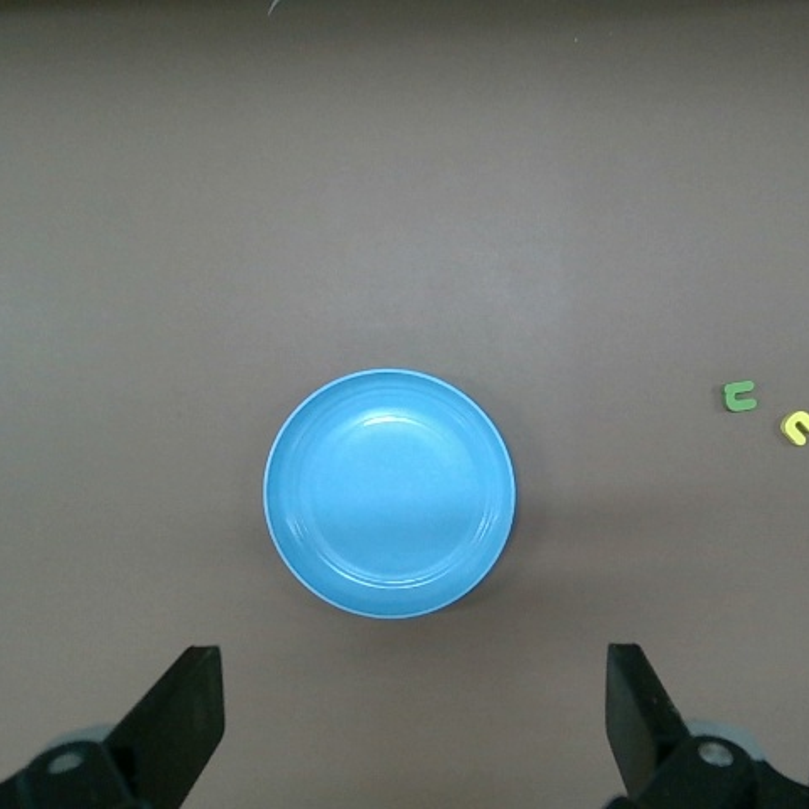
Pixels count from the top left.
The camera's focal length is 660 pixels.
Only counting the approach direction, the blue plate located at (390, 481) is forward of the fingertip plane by 14.3 inches.
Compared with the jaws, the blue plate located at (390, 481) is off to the left.
